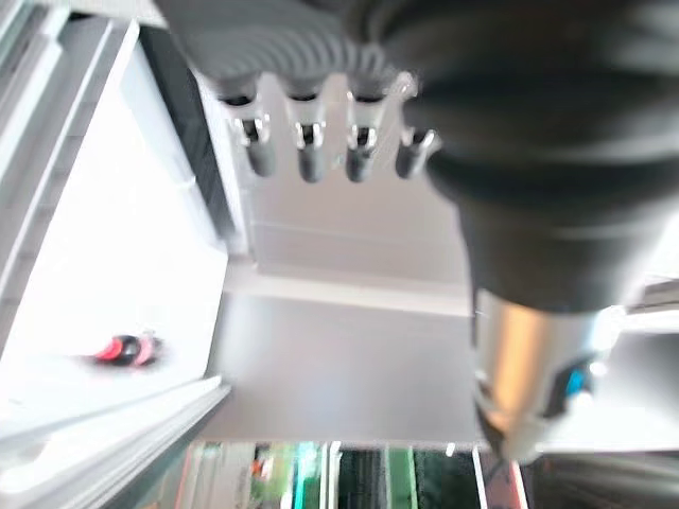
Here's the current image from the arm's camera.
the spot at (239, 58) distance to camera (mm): 78
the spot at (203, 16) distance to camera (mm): 68
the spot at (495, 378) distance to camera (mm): 98
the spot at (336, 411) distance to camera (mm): 840
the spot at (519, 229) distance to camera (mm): 63
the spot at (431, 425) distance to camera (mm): 858
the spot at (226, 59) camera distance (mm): 78
